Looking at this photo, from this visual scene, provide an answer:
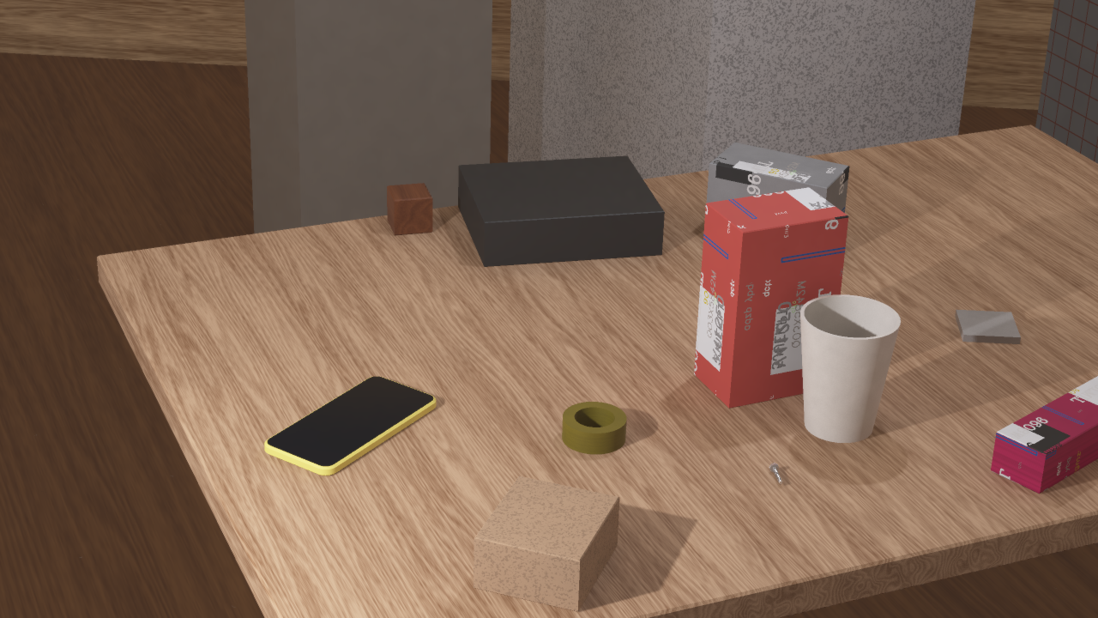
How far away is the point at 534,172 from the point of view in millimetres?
1923

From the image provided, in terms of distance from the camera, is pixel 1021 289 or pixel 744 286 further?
pixel 1021 289

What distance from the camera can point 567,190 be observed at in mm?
1883

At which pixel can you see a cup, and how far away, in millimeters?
(845, 364), 1518 millimeters

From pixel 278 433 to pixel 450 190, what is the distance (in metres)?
1.874

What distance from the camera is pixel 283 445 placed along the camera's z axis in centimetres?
151.5

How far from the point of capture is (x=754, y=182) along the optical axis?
1851 millimetres

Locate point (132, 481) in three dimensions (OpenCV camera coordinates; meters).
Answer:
(-0.633, 0.263, 2.985)

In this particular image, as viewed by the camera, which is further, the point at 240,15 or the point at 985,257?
the point at 240,15

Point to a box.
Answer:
[546, 543]

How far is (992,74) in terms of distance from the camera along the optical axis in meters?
4.523

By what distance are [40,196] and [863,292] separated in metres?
2.514

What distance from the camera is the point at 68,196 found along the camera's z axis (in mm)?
3946

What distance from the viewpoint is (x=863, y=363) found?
151.8 centimetres

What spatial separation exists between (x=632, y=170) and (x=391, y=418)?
1.589 feet

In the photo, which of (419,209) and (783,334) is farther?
(419,209)

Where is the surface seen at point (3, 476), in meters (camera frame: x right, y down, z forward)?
(-0.830, 0.255, 2.988)

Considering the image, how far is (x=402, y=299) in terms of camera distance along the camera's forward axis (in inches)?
69.57

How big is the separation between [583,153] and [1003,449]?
88.15 inches
